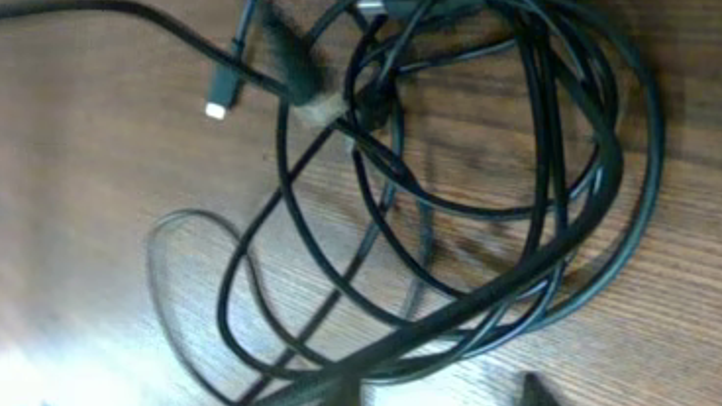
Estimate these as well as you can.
1. what depth is the spot at pixel column 79, row 16 at
45.9 cm.
2. Give me the depth of the spot at pixel column 230, row 222.
32.2 cm.
3. How far would I have to move to get from the spot at pixel column 483, row 24 to the spot at pixel column 267, row 295 in a straight line?
16.8 cm.
4. How far into the scene is the spot at pixel column 483, row 24, counting from the camera?
18.8 cm.
5. Guess how far the spot at pixel column 673, row 285 is from the lens.
15.1 cm.
6. ok so the spot at pixel column 267, row 295 and the spot at pixel column 520, row 130, which one is further away from the camera in this shot
The spot at pixel column 267, row 295.
7. distance the spot at pixel column 230, row 222 and the spot at pixel column 154, row 189
8.9 cm.
8. What's the depth of the spot at pixel column 154, row 189 in this frame?
38.8 cm.
